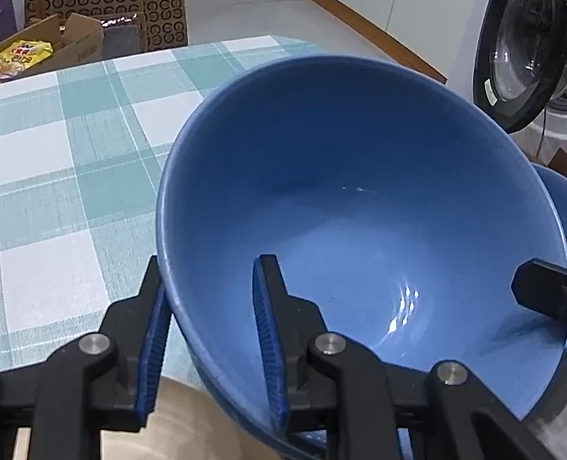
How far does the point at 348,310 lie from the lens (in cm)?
19.6

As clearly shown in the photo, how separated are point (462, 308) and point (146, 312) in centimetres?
14.8

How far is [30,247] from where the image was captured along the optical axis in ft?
0.870

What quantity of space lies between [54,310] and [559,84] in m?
0.997

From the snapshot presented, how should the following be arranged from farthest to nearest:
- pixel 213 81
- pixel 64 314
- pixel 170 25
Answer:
pixel 170 25, pixel 213 81, pixel 64 314

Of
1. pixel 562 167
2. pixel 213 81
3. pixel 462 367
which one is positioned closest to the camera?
pixel 462 367

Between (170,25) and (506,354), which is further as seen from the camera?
(170,25)

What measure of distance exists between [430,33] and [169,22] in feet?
3.030

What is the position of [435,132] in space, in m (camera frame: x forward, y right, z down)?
(0.192, 0.079, -0.047)

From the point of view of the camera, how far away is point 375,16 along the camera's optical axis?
58.29 inches

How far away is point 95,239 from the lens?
0.930 ft

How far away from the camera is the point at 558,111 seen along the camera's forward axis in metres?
0.877

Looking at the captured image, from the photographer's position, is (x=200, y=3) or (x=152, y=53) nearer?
(x=152, y=53)

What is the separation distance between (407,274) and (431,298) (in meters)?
0.019

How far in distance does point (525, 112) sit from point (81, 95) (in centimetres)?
79.2

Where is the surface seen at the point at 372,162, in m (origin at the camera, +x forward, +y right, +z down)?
(0.207, 0.047, -0.034)

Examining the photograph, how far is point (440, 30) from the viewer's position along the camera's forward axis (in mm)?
1231

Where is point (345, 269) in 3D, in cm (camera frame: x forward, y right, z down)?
(20.4, 3.2, 2.0)

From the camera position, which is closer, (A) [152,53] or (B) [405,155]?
(B) [405,155]

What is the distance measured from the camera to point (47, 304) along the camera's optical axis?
24.2 cm

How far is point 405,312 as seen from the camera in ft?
0.645

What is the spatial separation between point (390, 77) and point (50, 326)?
0.256 metres

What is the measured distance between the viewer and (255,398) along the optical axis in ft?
0.320
